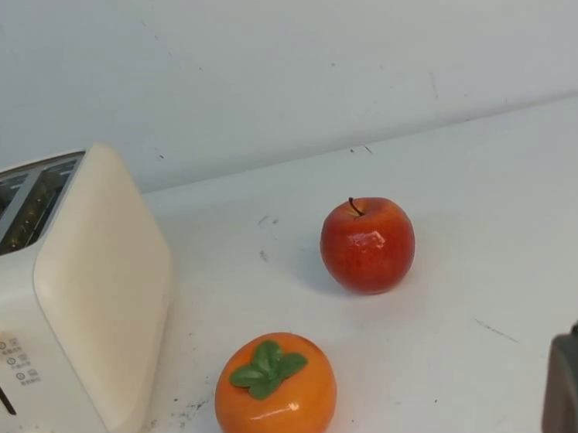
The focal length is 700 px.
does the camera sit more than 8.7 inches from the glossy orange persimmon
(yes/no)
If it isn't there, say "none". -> yes
